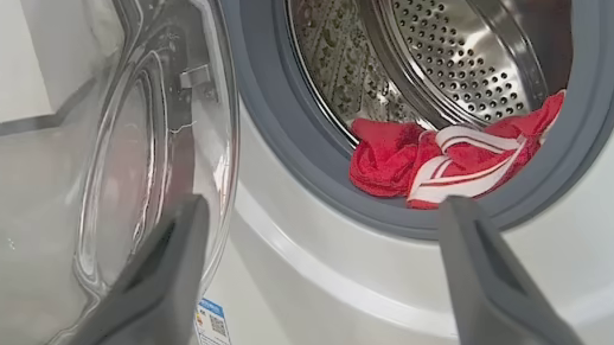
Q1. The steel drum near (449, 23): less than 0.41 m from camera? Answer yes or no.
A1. no

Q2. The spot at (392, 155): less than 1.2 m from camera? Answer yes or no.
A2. yes

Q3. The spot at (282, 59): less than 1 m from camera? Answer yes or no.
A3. yes

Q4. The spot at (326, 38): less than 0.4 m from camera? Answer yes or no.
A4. no

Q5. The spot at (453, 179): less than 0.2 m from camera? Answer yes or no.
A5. no

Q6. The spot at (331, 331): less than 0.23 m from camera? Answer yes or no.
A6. no

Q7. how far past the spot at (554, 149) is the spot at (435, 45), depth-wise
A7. 0.447 m

